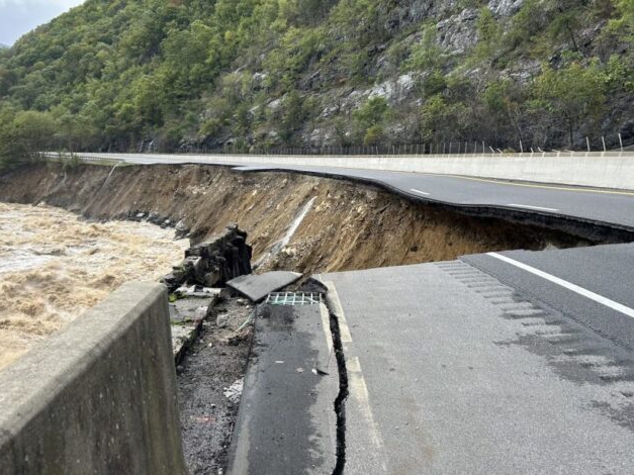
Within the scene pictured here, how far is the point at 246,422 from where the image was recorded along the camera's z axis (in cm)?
348

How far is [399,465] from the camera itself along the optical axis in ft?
9.19

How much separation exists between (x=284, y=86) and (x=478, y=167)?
172 feet

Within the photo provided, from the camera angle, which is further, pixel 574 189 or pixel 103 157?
pixel 103 157

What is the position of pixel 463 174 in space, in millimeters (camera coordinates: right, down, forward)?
(7838, -3378, 24479)

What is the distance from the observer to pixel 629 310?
4524 mm

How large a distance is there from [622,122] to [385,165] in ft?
52.5

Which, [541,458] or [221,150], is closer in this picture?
[541,458]

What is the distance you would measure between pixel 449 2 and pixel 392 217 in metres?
53.7

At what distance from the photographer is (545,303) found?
4.99 meters

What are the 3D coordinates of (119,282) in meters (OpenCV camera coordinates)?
(-9.47, 2.16, 22.37)

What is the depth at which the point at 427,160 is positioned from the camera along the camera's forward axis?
28.4 m

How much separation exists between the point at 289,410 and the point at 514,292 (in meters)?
3.29

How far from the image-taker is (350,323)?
500 centimetres

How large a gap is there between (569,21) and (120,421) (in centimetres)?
4695

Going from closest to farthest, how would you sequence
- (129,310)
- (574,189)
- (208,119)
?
(129,310) → (574,189) → (208,119)

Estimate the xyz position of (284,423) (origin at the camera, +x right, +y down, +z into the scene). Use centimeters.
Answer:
(-24, 139, 344)

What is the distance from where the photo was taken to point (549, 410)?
125 inches

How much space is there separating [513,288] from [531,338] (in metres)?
1.44

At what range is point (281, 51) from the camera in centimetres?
7731

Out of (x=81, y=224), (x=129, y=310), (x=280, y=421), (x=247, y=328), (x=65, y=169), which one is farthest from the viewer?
(x=65, y=169)

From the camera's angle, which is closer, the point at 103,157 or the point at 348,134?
the point at 348,134

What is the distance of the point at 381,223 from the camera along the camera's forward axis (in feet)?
49.2
